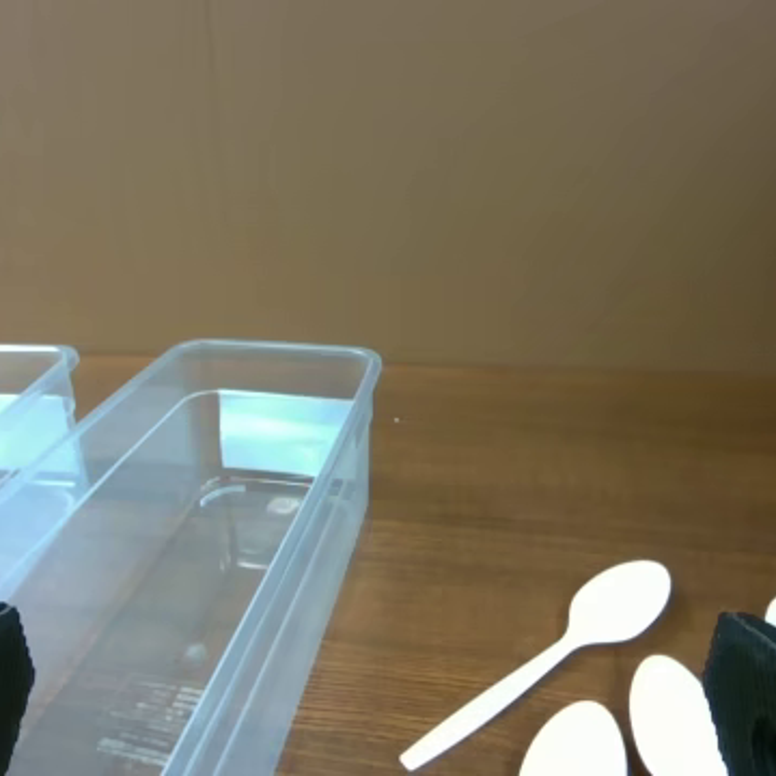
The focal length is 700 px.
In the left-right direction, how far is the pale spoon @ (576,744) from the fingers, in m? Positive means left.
-0.085
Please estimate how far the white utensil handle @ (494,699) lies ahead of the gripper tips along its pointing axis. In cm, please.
15.1
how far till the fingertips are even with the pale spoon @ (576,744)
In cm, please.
12.5
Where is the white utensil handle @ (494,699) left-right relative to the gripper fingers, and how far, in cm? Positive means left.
-5.6
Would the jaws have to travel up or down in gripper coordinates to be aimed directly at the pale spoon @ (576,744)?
down
